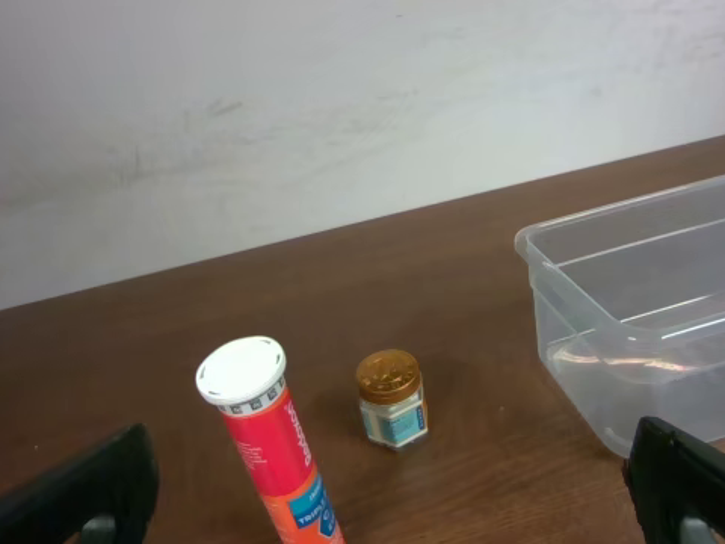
[request] From fingertips to the white cap at (242, 367), what's the distance?
[reply] About 9.9 cm.
[request] Report fingertip-to-small amber jar at (387, 372) range.
[reply] About 20.0 cm.
